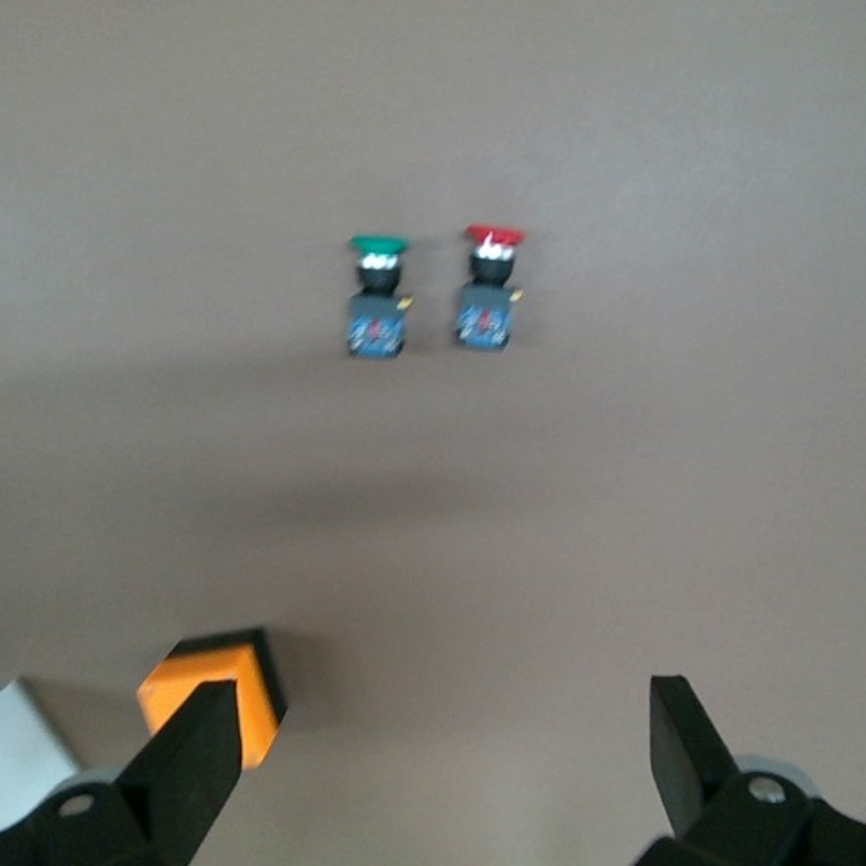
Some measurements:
In the photo, does the red cap appear to the left of the hand? Write 1 for yes and 0 for no.
0

how far up or down should you move the gripper, in its own frame, to line up on the red cap? [millimetres] No need to be exact.
up 154 millimetres

Camera distance of the red cap? [millimetres] No need to be exact.
roughly 448 millimetres

